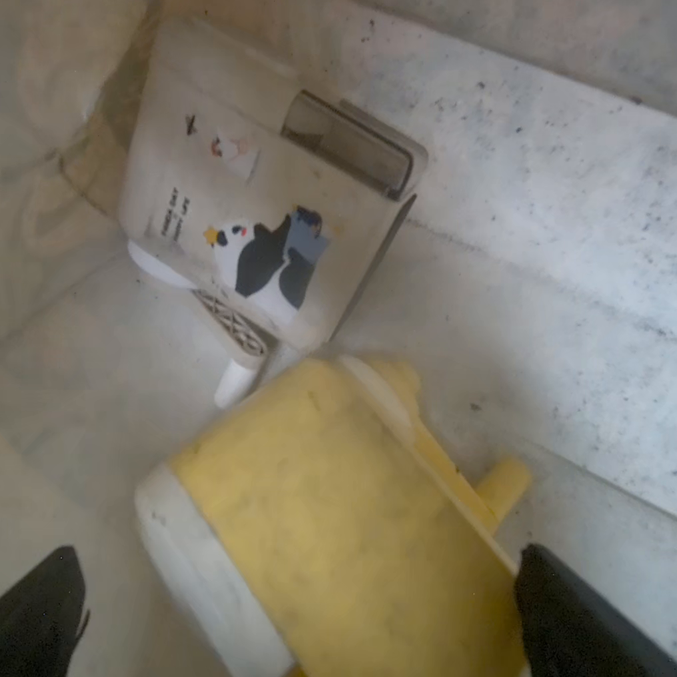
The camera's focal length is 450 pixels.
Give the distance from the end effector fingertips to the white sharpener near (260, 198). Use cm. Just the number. 8.9
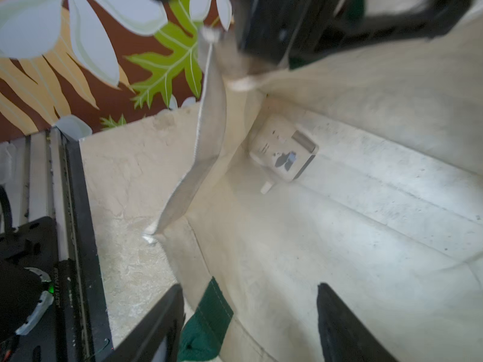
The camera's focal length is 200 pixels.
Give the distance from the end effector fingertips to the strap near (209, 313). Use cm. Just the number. 8.2
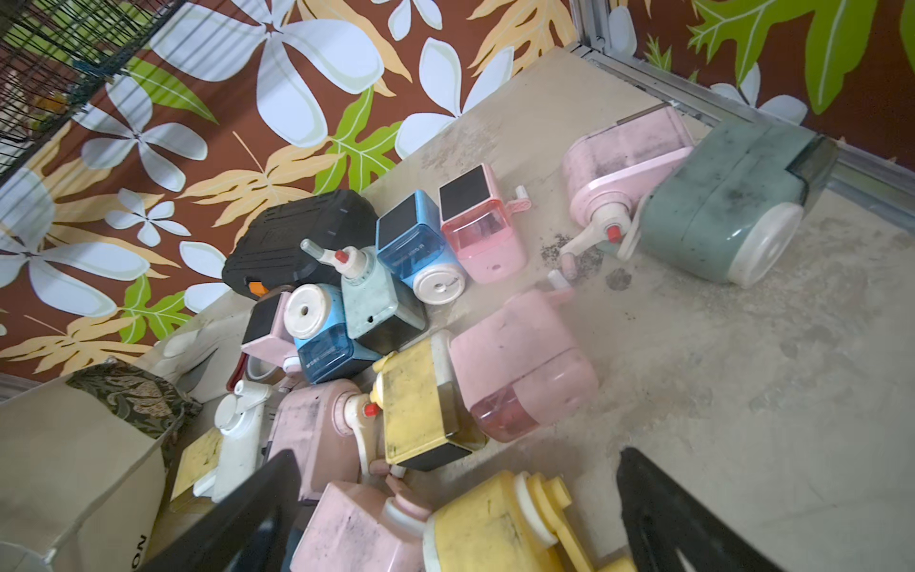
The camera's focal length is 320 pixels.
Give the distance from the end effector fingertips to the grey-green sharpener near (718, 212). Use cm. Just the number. 19.5
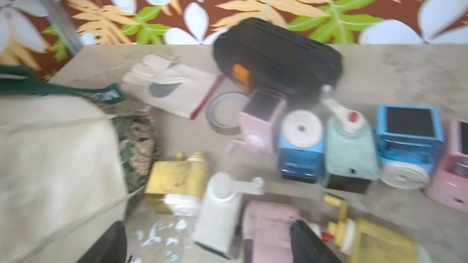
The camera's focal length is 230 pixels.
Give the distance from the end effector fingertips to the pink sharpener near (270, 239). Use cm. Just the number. 18.4
